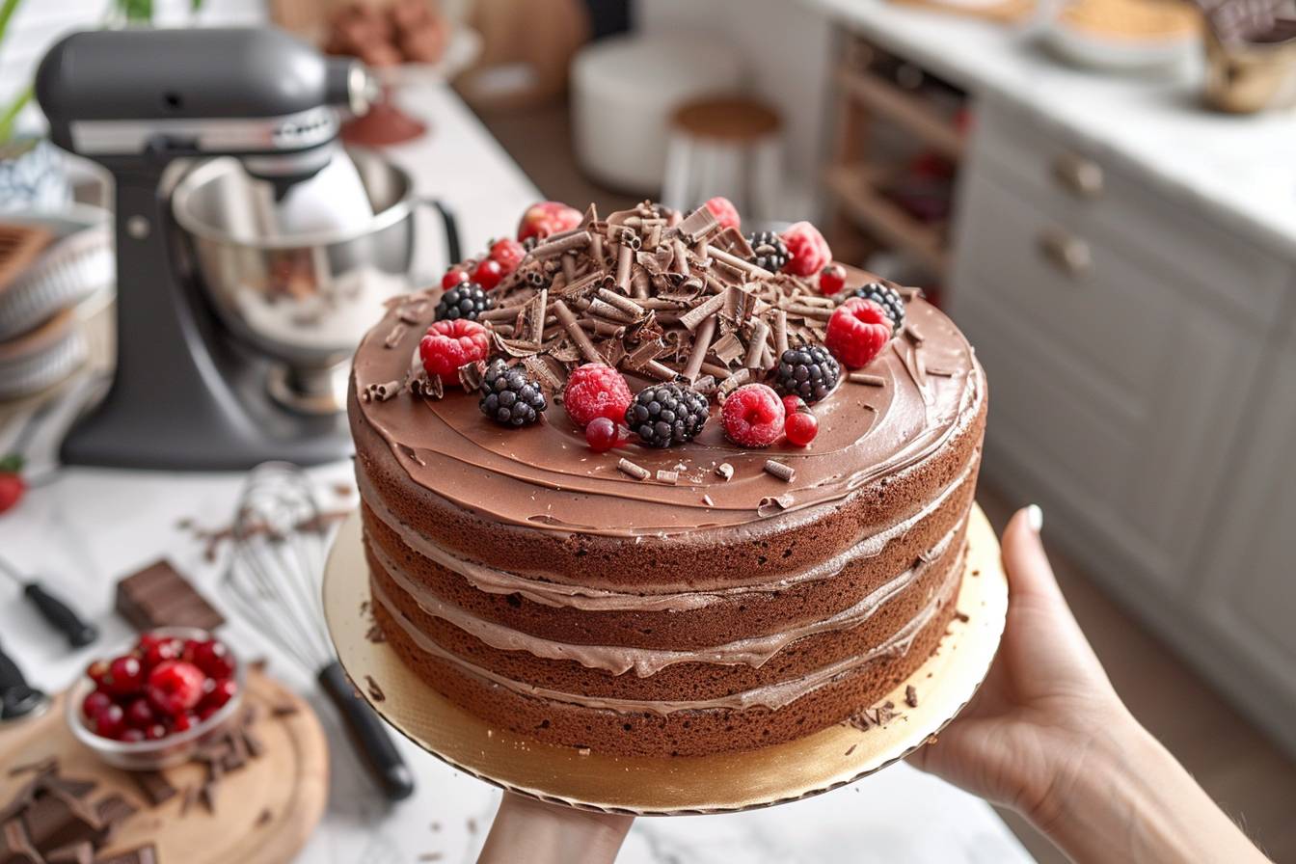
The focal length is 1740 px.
Query: would the stand mixer near (237,270) be more than 0.4 m across
Result: No.
Query: Tell me how wide the glass bowl of berries near (157,698) is. Report lengths in meters. Roughly is fine.
Result: 0.10 m.
Query: Quick one: the glass bowl of berries near (157,698) or the stand mixer near (237,270), which is farther out from the camera?
Result: The stand mixer.
Query: Estimate the camera's range to the stainless steel mixing bowl near (297,271). Report lengths in meters. Roughly is fine.
Result: 1.17 m.
